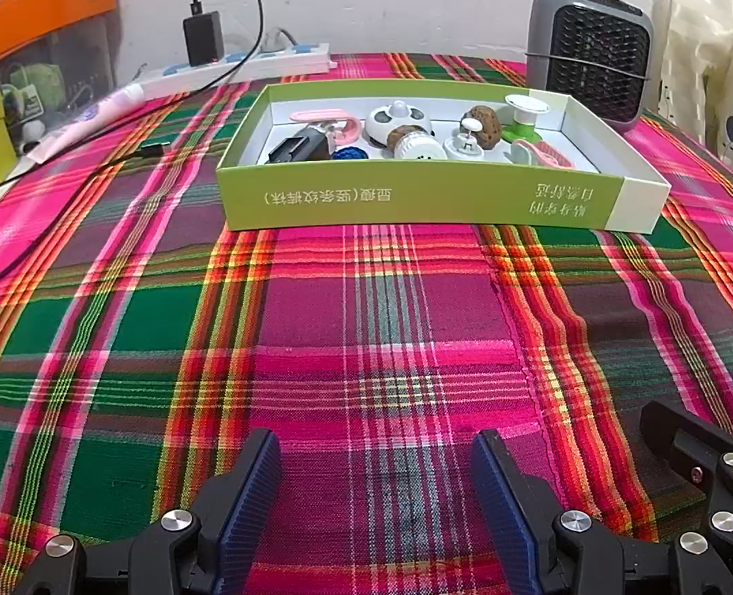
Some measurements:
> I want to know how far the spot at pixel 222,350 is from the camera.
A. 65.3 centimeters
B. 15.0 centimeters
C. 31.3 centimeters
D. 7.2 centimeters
B.
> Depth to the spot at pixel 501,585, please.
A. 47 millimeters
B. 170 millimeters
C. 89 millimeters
C.
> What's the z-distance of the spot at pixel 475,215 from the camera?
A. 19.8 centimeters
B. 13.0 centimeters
A.
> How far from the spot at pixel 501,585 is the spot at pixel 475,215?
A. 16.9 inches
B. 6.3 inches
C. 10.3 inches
B.
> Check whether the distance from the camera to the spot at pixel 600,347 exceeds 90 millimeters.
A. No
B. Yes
B.
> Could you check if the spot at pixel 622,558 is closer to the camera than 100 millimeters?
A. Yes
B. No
A.
